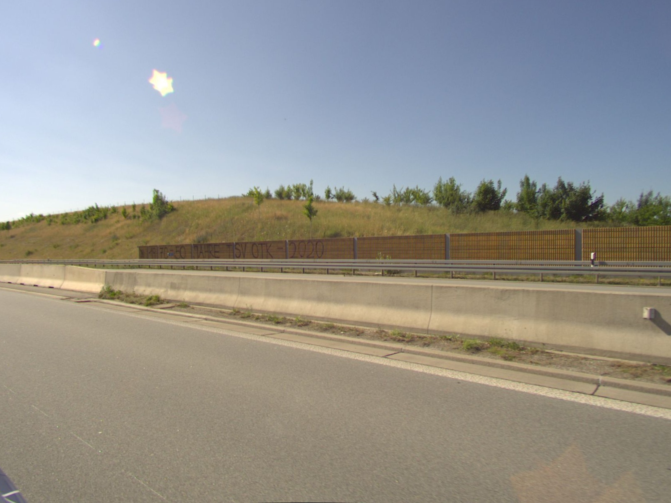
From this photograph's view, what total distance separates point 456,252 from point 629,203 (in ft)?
94.4

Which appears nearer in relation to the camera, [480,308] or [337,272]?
[480,308]

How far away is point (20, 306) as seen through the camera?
38.4 feet

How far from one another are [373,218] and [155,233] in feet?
109

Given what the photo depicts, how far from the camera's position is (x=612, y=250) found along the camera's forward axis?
18.6 metres

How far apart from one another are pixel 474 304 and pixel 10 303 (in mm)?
13433

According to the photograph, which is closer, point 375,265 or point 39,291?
point 39,291

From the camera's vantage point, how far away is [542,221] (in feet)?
132

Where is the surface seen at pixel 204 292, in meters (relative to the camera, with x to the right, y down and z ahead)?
(-3.51, 1.08, 10.99)

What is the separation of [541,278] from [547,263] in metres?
0.70

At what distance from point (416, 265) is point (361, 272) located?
4.83 metres

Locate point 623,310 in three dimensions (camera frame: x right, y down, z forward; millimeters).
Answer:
(3739, 744, 5720)

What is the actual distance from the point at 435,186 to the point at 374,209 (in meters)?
10.9

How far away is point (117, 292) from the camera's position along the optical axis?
13.4 m

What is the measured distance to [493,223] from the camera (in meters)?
38.3

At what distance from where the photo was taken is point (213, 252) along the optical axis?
116 feet

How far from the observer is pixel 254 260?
2995cm

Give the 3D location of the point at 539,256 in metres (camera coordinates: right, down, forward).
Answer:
(9.53, 0.23, 20.30)

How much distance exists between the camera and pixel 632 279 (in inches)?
704

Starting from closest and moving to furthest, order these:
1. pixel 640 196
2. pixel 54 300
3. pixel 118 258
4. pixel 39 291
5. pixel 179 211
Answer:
pixel 54 300
pixel 39 291
pixel 640 196
pixel 118 258
pixel 179 211

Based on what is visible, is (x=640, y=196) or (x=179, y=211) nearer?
(x=640, y=196)

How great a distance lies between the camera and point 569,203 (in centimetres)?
3649

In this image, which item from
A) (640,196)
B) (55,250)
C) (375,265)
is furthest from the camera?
(55,250)
